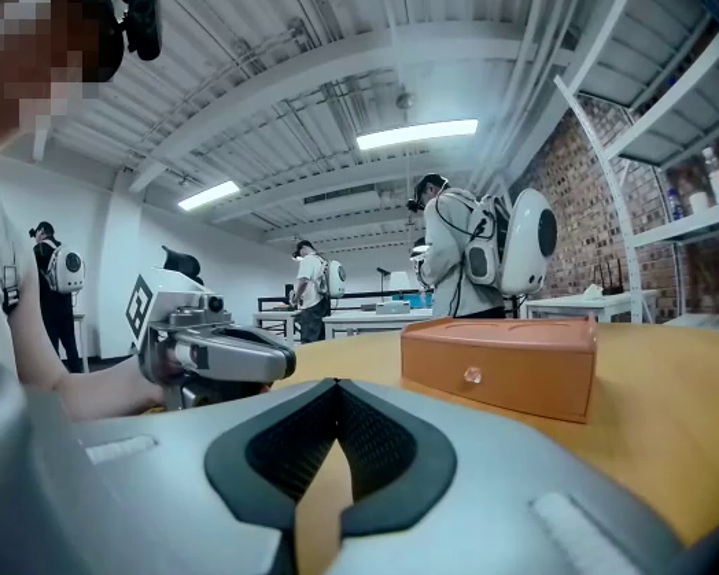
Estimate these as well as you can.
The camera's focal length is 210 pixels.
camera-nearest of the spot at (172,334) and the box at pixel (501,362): The spot at (172,334).
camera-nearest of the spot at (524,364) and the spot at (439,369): The spot at (524,364).
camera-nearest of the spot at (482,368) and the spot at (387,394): The spot at (387,394).
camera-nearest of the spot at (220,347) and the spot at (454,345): The spot at (220,347).
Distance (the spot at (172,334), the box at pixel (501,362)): 31.6 centimeters.
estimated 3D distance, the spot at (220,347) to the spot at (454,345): 24.1 centimeters.
